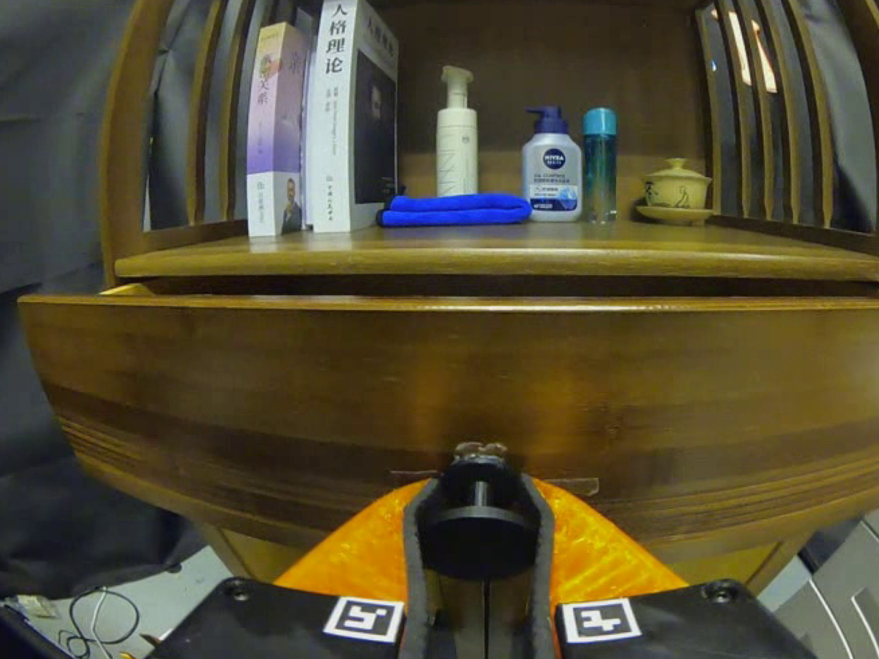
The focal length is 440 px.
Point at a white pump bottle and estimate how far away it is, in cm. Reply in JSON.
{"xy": [456, 134], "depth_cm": 41.8}
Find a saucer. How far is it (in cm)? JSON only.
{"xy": [677, 215], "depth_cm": 43.1}
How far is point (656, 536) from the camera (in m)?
0.151
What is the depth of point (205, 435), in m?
0.152
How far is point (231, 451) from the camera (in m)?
0.152
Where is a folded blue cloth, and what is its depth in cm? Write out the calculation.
Position in the image: (455, 210)
Endpoints: (381, 212), (530, 207)
Size in pixels = sqrt((530 - 381)^2 + (212 - 207)^2) = 149 px
Actual size: about 13.5 cm
Depth = focal length * actual size / size in pixels = 440 * 13.5 / 149 = 39.9 cm
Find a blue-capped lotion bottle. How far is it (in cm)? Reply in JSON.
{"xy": [552, 165], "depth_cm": 41.6}
